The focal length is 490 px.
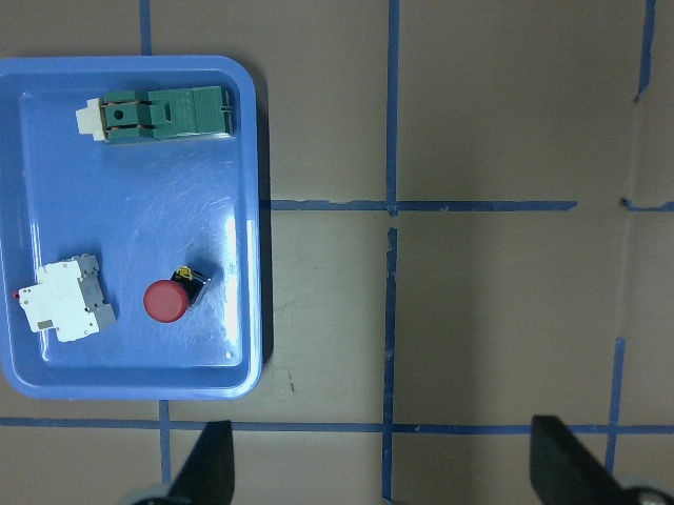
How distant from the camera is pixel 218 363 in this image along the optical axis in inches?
20.26

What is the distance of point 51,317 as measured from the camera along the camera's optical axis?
475 millimetres

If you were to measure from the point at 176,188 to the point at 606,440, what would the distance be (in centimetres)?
52.2

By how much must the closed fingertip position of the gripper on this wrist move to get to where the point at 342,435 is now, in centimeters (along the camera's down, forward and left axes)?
(13.7, 36.5, 0.9)

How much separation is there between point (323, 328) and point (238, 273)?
0.105 metres

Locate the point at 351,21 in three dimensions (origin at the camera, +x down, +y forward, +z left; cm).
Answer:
(-22.3, 46.6, -1.1)

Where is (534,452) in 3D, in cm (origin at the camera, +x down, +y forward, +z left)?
(5.7, 14.1, -5.6)

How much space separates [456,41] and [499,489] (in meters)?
0.469

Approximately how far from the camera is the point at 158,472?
53.5 cm

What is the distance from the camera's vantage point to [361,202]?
49.0 centimetres

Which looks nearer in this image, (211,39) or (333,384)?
(211,39)

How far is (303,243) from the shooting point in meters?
0.496

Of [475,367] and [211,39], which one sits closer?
[211,39]

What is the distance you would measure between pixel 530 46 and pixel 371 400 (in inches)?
15.26

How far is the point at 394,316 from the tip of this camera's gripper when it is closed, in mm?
348

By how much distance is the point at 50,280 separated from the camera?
1.540ft

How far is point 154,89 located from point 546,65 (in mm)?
377

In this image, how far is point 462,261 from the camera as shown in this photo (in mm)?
496

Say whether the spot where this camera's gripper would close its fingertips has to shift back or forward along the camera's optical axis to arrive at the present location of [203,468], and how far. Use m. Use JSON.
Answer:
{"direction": "back", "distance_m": 0.042}

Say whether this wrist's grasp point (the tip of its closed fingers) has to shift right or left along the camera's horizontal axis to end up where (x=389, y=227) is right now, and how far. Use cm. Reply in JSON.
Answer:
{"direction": "right", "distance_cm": 3.7}

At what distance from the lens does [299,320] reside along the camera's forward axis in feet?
1.665

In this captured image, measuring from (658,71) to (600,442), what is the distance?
1.258ft

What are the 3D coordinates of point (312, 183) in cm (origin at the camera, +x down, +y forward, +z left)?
(-7.1, 48.8, 2.8)

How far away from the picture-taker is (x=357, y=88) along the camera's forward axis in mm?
474

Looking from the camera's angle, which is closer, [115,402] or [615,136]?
[615,136]
